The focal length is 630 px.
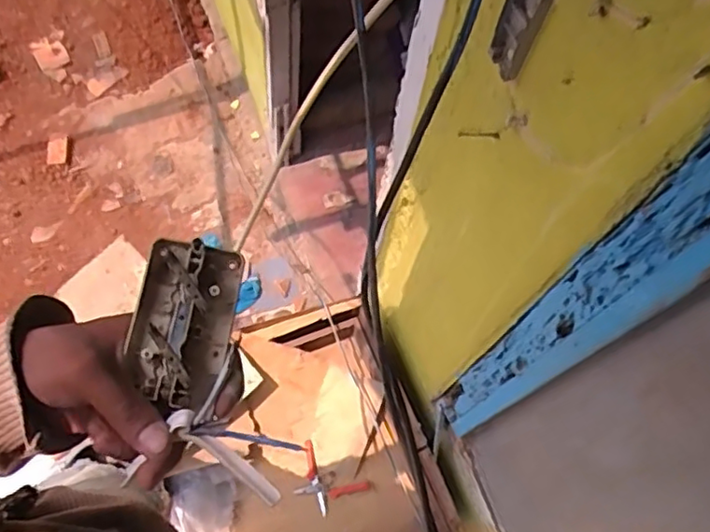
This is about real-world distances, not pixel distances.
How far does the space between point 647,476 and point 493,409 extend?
1.147ft

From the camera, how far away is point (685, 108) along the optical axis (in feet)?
1.644

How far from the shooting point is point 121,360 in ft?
1.105

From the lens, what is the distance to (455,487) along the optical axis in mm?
1344

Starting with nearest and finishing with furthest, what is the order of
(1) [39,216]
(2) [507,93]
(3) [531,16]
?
(3) [531,16] < (2) [507,93] < (1) [39,216]

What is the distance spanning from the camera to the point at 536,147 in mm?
731

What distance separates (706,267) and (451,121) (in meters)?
0.391

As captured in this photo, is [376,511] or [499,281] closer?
[499,281]

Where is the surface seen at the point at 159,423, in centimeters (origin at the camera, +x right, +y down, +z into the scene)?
(-10.2, 8.2, 31.8)

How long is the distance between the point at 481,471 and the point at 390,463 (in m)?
0.257

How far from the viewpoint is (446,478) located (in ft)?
4.455

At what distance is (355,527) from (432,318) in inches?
20.49

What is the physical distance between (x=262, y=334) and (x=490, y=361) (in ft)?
1.931

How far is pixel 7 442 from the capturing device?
0.360 metres

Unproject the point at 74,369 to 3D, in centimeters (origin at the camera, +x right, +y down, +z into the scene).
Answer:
(-14.6, 5.4, 31.4)

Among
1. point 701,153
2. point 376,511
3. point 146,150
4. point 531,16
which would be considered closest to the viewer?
point 701,153

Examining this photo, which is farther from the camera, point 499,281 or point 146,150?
point 146,150

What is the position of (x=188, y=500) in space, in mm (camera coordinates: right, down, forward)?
(-378, 530, 1387)

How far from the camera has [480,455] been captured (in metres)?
1.257

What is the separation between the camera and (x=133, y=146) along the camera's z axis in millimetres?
2628

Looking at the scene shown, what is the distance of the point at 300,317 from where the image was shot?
1449 millimetres

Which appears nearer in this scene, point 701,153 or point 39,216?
point 701,153

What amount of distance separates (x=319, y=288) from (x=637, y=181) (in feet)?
5.728
